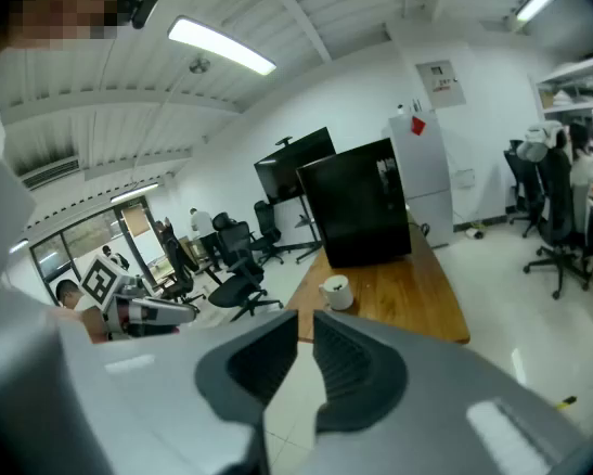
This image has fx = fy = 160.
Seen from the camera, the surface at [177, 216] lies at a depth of 4.39 m.
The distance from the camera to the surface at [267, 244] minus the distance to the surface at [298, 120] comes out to 0.74 m.
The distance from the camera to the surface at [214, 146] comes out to 2.99 m.
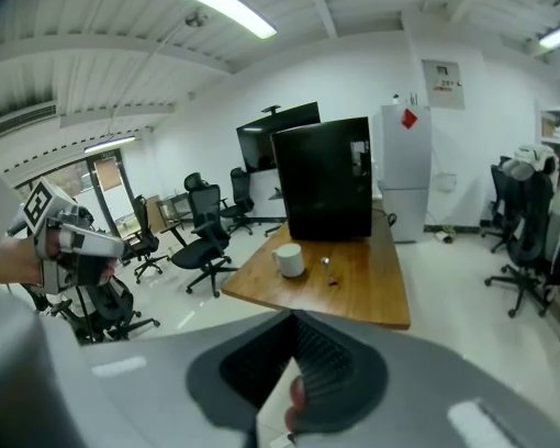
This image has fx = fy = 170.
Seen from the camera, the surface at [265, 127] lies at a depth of 2.11 m.
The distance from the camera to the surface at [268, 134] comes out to 2.12 m.
